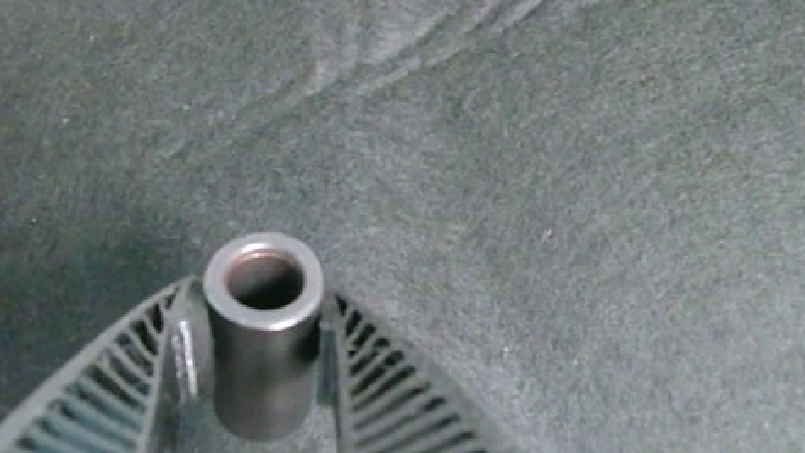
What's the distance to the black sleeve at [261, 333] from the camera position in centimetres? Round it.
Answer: about 12 cm
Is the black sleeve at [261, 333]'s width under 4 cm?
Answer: yes
